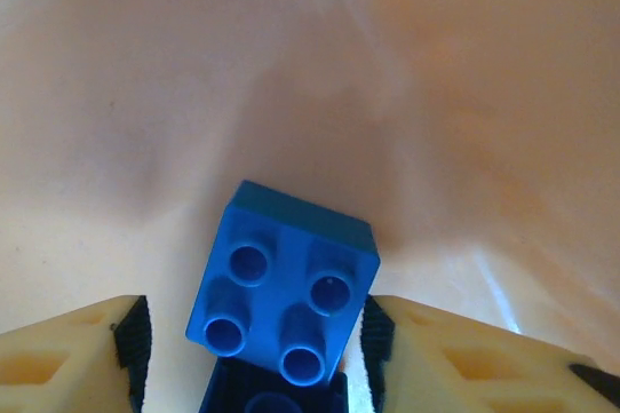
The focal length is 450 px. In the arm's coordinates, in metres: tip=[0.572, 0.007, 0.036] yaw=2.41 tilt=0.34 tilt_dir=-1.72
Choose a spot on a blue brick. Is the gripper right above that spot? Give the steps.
Blue brick: at (283, 296)
Spot straight below the gripper: (257, 317)
Error right in the picture ≈ 0.005 m
Error up in the picture ≈ 0.006 m
Picture right, in the arm's axes = (cos(yaw), sin(yaw)) = (cos(2.41), sin(2.41)) = (-0.744, 0.668)
Picture up, in the arm's axes = (-sin(yaw), cos(yaw)) = (-0.668, -0.744)
Move = error right × picture right + error up × picture up = 0.005 × (-0.744, 0.668) + 0.006 × (-0.668, -0.744) = (-0.008, -0.001) m
New position = tip + move = (0.572, 0.007) + (-0.008, -0.001) = (0.564, 0.006) m
Distance to move = √((-0.008)² + (-0.001)²) = 0.008 m
Lined up (within 0.02 m)? 0.008 < 0.02, so yes
